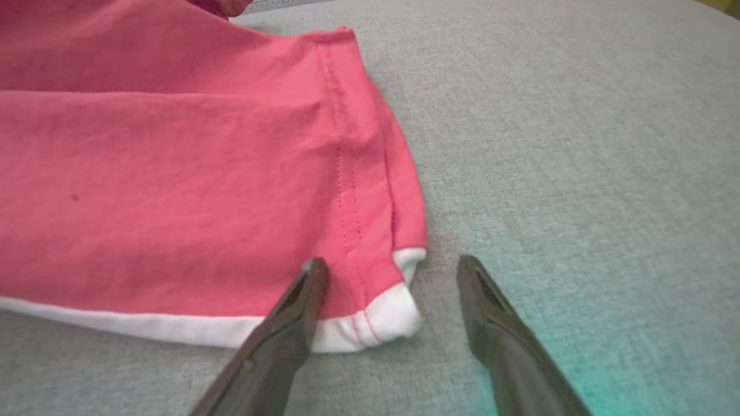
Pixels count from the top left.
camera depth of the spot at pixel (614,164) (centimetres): 12.2
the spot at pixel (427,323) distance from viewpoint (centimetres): 9.0
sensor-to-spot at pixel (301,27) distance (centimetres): 22.9
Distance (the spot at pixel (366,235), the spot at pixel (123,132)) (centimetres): 9.2
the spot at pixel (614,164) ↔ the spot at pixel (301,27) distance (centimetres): 20.2
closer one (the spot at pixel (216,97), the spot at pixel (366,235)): spot at pixel (366,235)
